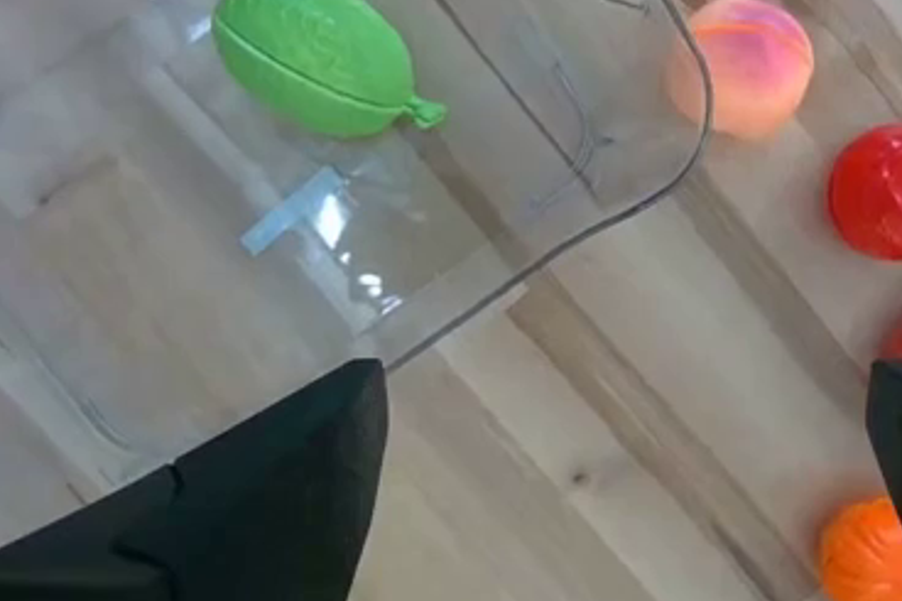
How do I reposition the tool tip sideways and up or down so it's aimed at the pink-orange peach at <751, 38>, in centimeters? Digits only. Use signs: + is right and down.
+5.3, -2.8
Euclidean distance, fingertips → the red tomato at <898, 182>, in centimeters? Digits only.
23.2
How far must the end effector move forward until its tips are level with the pink-orange peach at <751, 38>, in centimeters? Digits only.
20.2
